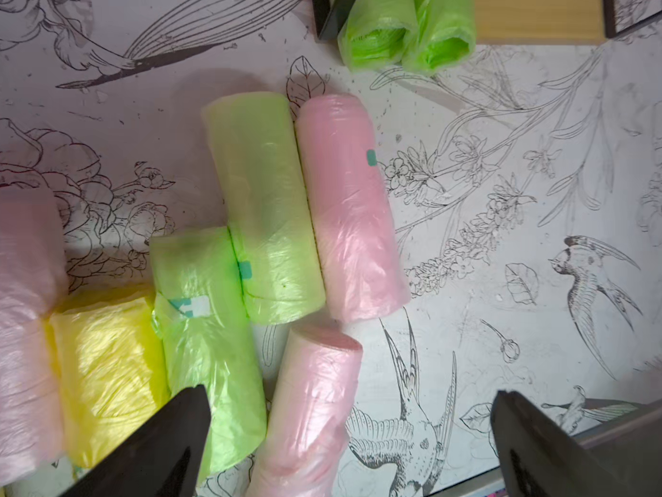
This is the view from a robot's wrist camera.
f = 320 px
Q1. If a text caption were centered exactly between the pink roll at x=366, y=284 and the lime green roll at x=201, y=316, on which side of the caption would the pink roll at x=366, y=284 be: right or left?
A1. right

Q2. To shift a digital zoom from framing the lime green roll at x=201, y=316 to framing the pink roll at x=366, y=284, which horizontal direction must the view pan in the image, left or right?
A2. right

